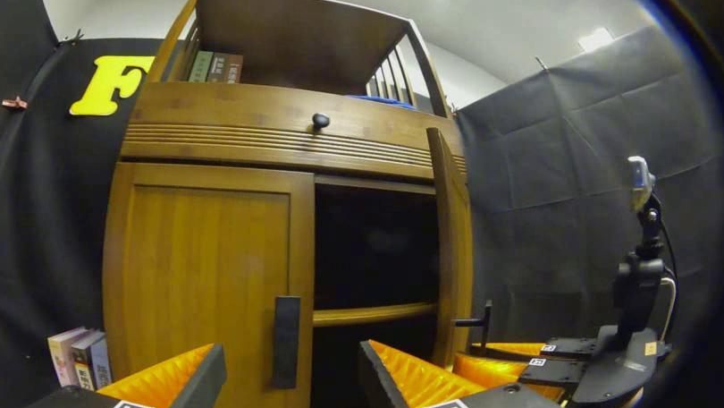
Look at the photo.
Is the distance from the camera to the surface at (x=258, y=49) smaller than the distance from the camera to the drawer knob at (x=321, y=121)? No.
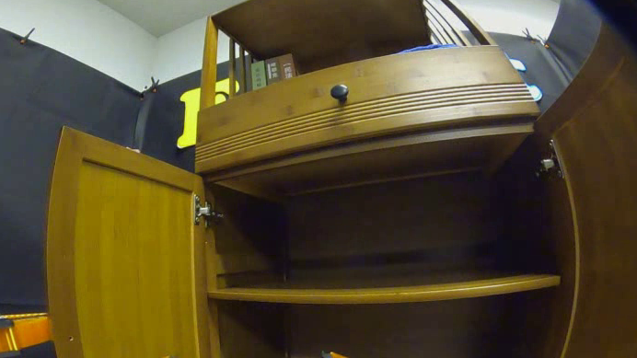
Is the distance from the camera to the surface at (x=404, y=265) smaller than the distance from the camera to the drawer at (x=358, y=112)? No.
